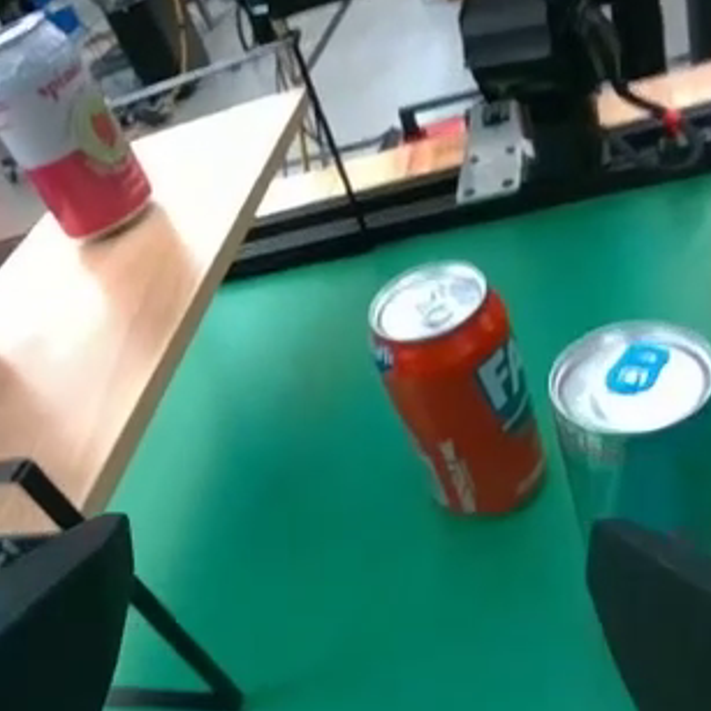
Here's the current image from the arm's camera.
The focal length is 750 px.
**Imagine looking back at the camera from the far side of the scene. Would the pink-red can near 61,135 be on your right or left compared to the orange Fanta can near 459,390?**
right

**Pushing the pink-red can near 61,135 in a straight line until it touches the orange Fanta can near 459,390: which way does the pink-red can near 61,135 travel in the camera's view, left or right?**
right

